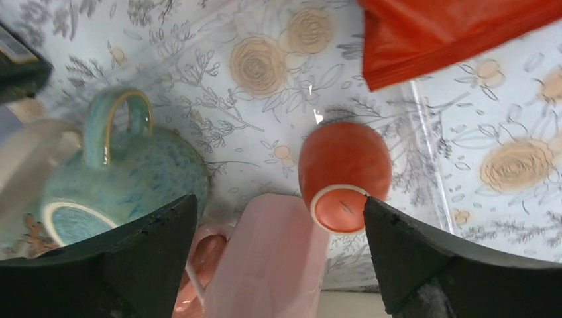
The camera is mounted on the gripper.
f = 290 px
Q: Suppose the mug seen at column 137, row 168 is pushed on its right side, camera view. Does it slide toward the small orange cup seen at column 344, row 158?
A: no
Q: If someone meant to list the mug seen at column 137, row 168 and the small orange cup seen at column 344, row 158 from left to right but mistakenly went right to left, which would they name first, the mug seen at column 137, row 168 or the small orange cup seen at column 344, row 158?
A: the small orange cup
